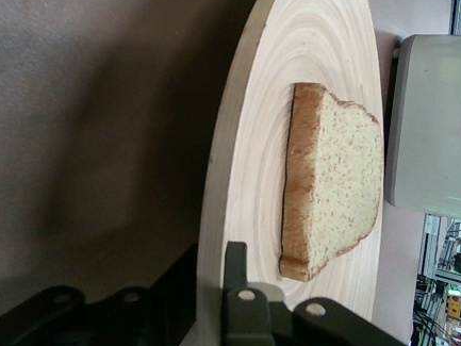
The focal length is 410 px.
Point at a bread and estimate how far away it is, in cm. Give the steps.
Location: (335, 148)
Edge pixels: (327, 263), (339, 101)
Span in the image = √((339 − 327)² + (263 − 101)²) = 162 px
Actual span ≈ 9.7 cm
Distance from the camera = focal length × actual span / span in the image = 410 × 9.7 / 162 = 24.5 cm
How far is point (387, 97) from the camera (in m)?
0.566
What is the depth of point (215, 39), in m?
0.203
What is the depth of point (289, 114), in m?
0.230
